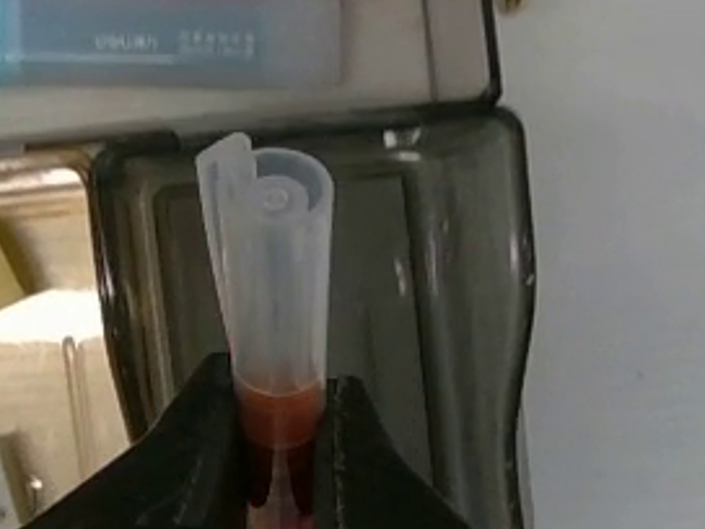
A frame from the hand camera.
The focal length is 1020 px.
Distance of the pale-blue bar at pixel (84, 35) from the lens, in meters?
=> 0.229 m
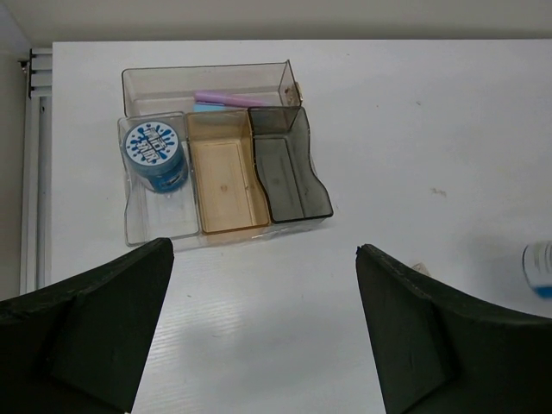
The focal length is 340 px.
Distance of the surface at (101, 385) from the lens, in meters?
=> 0.092 m
